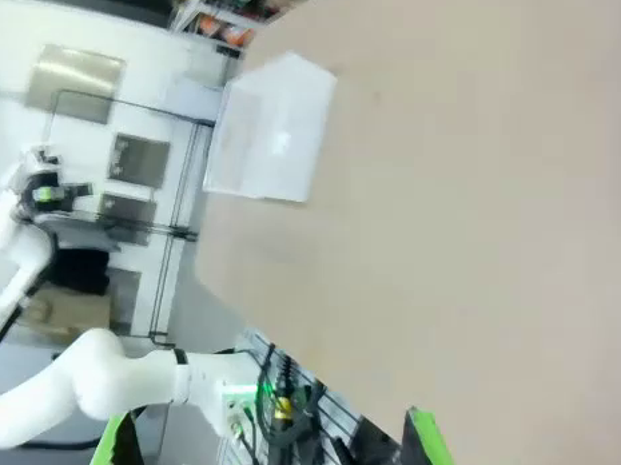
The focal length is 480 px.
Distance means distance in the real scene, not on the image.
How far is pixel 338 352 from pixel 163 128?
3901 mm

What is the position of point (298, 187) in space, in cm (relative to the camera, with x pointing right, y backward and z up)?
(-1.7, -72.1, 6.7)

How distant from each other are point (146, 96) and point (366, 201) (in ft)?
12.798

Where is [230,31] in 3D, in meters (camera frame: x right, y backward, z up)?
(-0.551, -3.290, 1.469)

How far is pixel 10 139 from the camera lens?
3.497m

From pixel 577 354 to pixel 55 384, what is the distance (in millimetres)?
858

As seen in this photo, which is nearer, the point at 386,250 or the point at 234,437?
the point at 386,250

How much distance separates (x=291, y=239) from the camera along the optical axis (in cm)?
71.3

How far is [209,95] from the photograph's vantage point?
4142 millimetres

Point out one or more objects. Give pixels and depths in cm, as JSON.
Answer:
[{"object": "basket", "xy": [273, 144], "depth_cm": 84.1}]

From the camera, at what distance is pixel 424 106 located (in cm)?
50.6

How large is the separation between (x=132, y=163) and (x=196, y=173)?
1.920ft

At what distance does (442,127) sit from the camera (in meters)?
0.477

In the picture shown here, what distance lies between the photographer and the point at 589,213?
12.48 inches

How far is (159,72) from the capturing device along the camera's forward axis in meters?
4.007

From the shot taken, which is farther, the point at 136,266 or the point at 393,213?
the point at 136,266

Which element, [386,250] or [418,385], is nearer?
[418,385]

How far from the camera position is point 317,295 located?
62.2 centimetres
